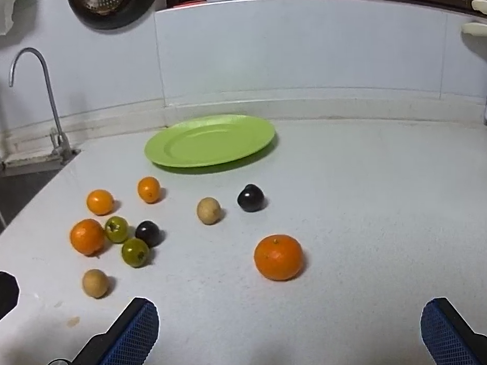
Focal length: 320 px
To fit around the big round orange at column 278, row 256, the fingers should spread 0.042 m.
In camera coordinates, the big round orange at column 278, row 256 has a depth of 0.258 m.
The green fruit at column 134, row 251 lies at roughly 0.273 m from the camera.
